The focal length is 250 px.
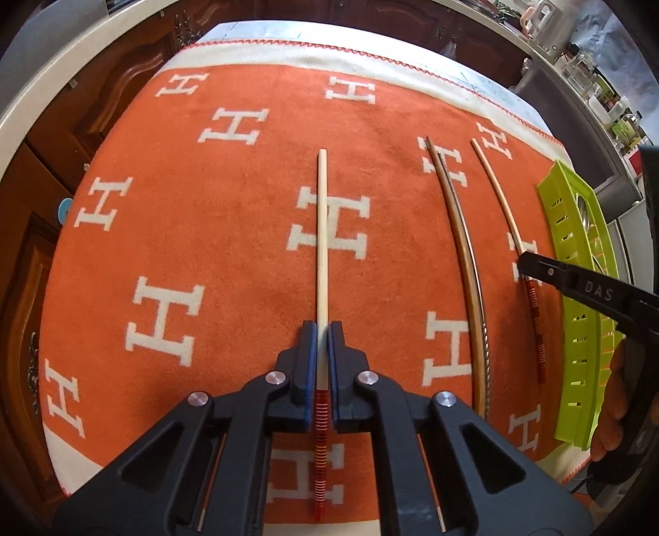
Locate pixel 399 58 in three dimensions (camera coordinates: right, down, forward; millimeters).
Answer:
(107, -280, 262)

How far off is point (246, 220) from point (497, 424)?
0.222m

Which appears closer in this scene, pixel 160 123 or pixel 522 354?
pixel 522 354

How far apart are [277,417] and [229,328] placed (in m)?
0.067

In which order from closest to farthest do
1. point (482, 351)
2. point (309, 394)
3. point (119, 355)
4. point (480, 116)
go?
1. point (309, 394)
2. point (119, 355)
3. point (482, 351)
4. point (480, 116)

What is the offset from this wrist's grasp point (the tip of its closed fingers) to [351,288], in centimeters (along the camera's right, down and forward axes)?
(1.6, -1.8, 0.9)

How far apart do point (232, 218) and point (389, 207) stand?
0.100m

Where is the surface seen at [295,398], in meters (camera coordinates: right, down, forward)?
(-0.009, 0.046, 0.075)

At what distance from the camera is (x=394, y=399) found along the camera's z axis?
6.8 cm

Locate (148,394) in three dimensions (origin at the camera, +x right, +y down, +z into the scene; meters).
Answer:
(-0.098, 0.076, 0.102)

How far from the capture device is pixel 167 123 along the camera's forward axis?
0.165 meters

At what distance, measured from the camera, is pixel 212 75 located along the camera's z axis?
19.3cm

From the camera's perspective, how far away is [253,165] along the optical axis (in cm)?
15.9

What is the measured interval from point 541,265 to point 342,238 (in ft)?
0.506

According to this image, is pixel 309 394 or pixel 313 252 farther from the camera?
pixel 313 252

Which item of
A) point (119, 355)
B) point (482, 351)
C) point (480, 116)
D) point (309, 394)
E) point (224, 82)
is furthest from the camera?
point (480, 116)

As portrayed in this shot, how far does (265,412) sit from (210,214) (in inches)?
4.68

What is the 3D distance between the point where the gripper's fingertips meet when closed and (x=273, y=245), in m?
0.052

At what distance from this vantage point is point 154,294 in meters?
0.122

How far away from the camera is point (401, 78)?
0.751 feet

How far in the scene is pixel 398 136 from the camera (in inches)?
7.41

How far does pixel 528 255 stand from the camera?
154mm

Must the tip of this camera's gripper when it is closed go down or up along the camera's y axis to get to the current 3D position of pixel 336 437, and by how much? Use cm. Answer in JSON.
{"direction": "down", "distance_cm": 6.0}

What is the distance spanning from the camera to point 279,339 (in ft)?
0.412

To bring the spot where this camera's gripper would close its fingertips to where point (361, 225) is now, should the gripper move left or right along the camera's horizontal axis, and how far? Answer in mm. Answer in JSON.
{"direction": "right", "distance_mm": 24}

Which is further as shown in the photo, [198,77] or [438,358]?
[198,77]
